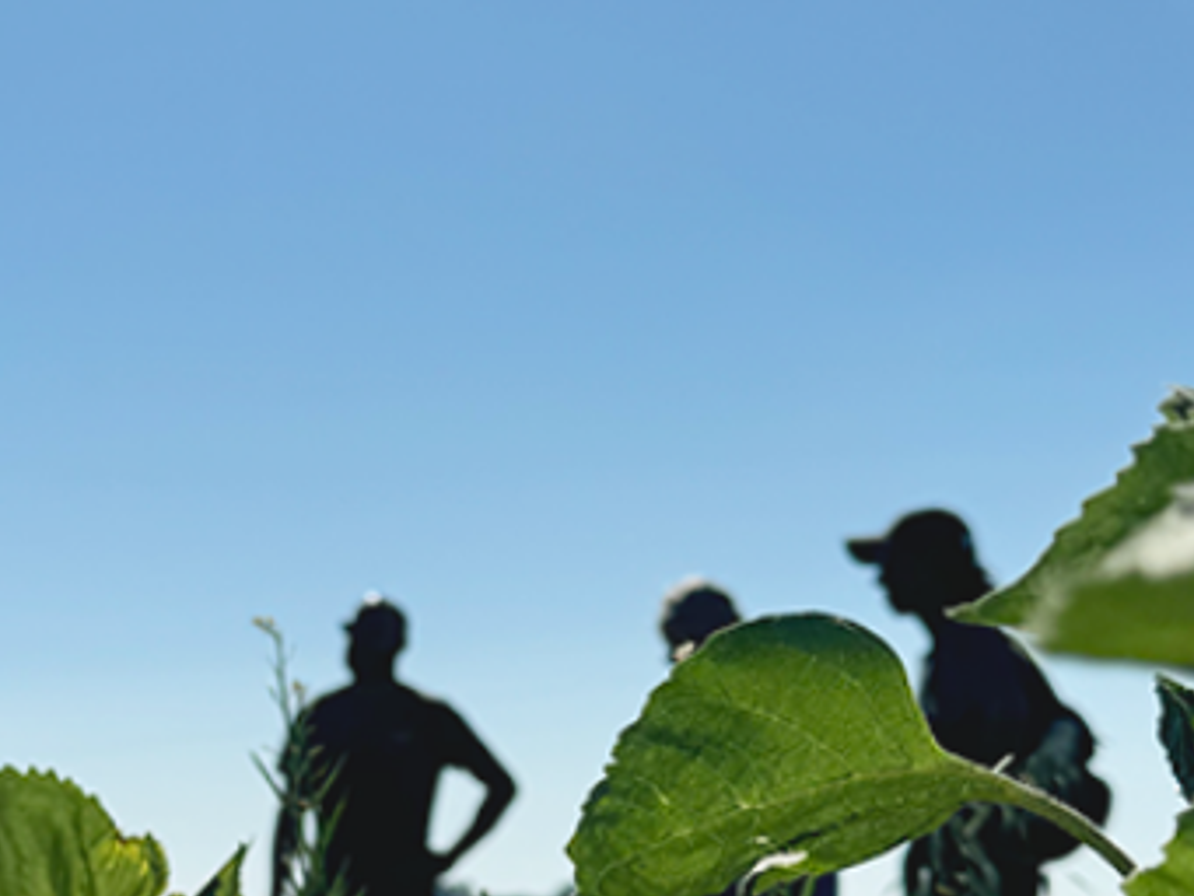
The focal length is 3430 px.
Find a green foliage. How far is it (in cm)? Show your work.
Location: (768, 768)
Endpoints: (572, 838), (922, 719)
Apparent size = √((922 − 572)² + (838 − 719)²) = 370 px
Real size ≈ 14.7 cm
Depth = focal length × real size / apparent size = 3430 × 14.7 / 370 = 136.3 cm
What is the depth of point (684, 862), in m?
1.383
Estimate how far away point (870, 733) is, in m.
1.348
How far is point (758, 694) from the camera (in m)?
1.349
